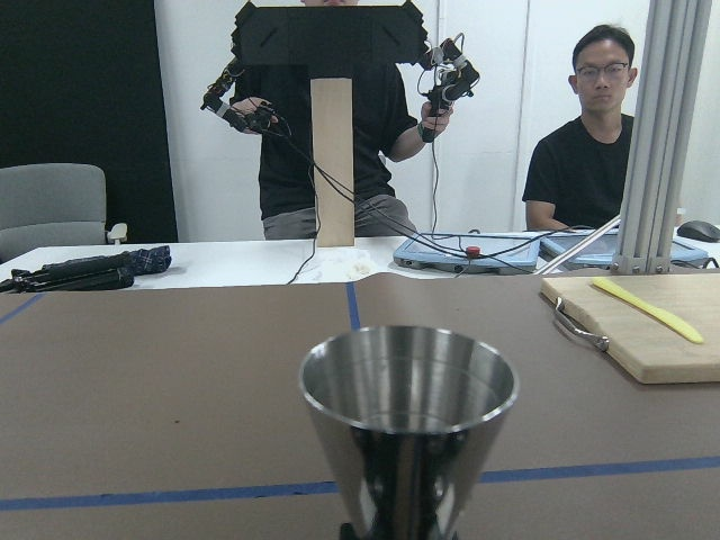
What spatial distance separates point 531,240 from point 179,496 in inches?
40.32

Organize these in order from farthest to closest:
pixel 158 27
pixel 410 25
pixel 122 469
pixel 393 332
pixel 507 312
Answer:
pixel 158 27
pixel 410 25
pixel 507 312
pixel 122 469
pixel 393 332

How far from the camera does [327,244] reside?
1307 millimetres

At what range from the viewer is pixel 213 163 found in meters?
2.443

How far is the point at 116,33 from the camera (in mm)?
2156

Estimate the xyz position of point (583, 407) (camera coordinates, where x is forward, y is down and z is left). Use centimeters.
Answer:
(40.3, 10.4, -17.2)

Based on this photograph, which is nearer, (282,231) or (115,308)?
(115,308)

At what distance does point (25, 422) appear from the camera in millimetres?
397

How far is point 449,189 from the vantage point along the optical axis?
8.606 ft

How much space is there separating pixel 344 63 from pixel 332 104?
0.093m

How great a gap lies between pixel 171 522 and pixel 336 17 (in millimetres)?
1112

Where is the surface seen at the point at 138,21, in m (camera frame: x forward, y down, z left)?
(2.157, -1.039, 0.917)

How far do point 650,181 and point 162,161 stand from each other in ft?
6.893

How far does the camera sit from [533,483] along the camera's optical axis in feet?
1.060

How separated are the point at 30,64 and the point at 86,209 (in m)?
0.627

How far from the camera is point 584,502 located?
0.307 m

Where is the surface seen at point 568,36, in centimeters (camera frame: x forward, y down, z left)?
(245.7, -111.3, -97.9)

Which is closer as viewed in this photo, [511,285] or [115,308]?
[115,308]

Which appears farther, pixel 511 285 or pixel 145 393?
pixel 511 285

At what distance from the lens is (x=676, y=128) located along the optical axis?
0.646m

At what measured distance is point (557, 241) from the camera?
1207 millimetres

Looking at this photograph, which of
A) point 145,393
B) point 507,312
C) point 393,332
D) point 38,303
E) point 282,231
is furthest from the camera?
point 282,231

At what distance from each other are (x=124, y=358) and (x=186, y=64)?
7.028ft
